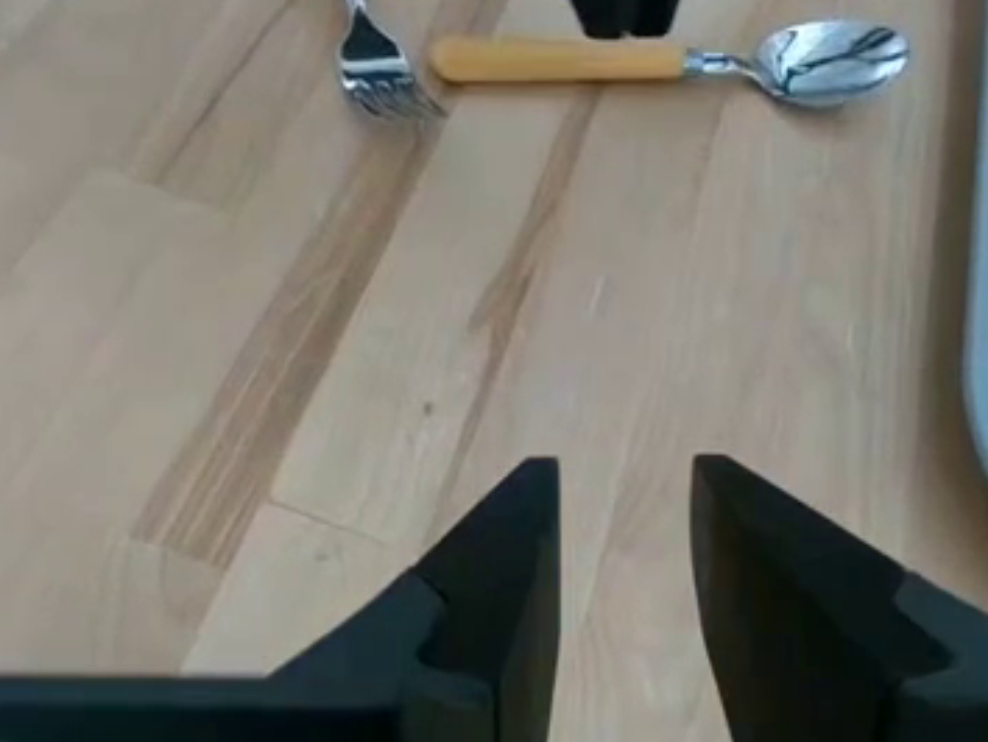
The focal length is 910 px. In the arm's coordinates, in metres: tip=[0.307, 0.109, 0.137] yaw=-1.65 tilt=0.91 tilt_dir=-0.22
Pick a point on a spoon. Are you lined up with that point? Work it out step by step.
Spoon: at (657, 59)
Where the gripper would land if lowered vertically: (474, 691)
Offset right in the picture ≈ 0.058 m
Offset up in the picture ≈ 0.221 m
Picture right, in the arm's axes = (cos(yaw), sin(yaw)) = (cos(-1.65), sin(-1.65)) = (-0.079, -0.997)
Picture up, in the arm's axes = (-sin(yaw), cos(yaw)) = (0.997, -0.079)
Move = offset right × picture right + offset up × picture up = 0.058 × (-0.079, -0.997) + 0.221 × (0.997, -0.079) = (0.216, -0.075) m
Goal = tip + move = (0.307, 0.109) + (0.216, -0.075) = (0.523, 0.034) m
Length of the move = √(0.216² + (-0.075)²) = 0.229 m
Lined up (within 0.02 m)? 0.229 ≥ 0.02, so no
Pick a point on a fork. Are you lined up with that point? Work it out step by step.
Fork: at (375, 48)
Where the gripper would land if lowered vertically: (474, 691)
Offset right in the picture ≈ -0.044 m
Offset up in the picture ≈ 0.206 m
Picture right, in the arm's axes = (cos(yaw), sin(yaw)) = (cos(-1.65), sin(-1.65)) = (-0.079, -0.997)
Picture up, in the arm's axes = (-sin(yaw), cos(yaw)) = (0.997, -0.079)
Move = offset right × picture right + offset up × picture up = -0.044 × (-0.079, -0.997) + 0.206 × (0.997, -0.079) = (0.209, 0.028) m
Goal = tip + move = (0.307, 0.109) + (0.209, 0.028) = (0.516, 0.137) m
Length of the move = √(0.209² + 0.028²) = 0.211 m
Lined up (within 0.02 m)? 0.211 ≥ 0.02, so no
